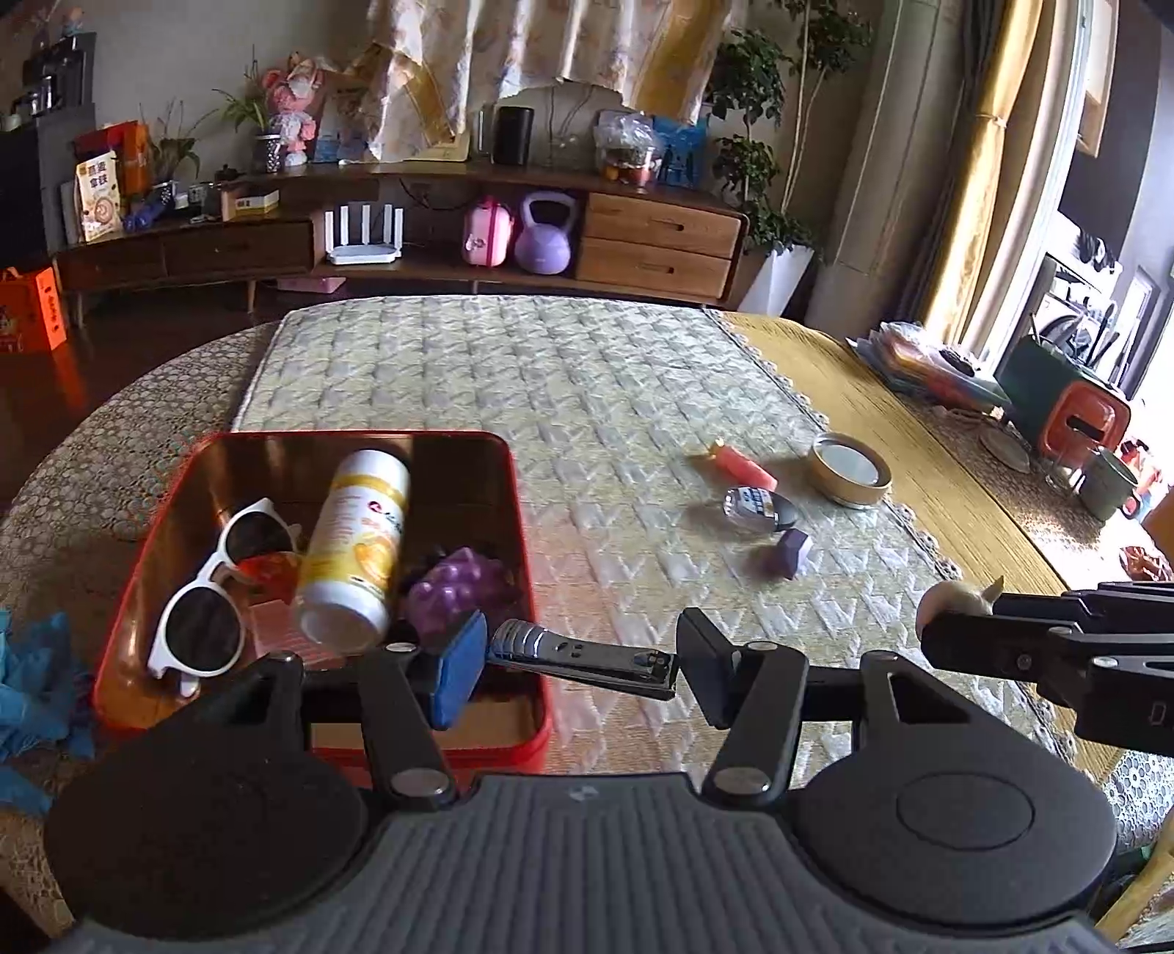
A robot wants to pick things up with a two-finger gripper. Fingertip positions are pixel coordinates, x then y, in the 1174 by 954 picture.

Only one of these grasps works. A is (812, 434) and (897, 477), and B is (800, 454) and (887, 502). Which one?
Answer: B

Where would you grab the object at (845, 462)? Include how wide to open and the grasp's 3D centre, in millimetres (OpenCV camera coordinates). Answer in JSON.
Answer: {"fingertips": [[798, 451], [889, 503]], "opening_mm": 90, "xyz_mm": [219, -10, 421]}

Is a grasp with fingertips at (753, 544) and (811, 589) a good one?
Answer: Yes

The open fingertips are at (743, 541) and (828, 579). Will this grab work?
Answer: Yes

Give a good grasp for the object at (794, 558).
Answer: [[759, 543], [812, 577]]

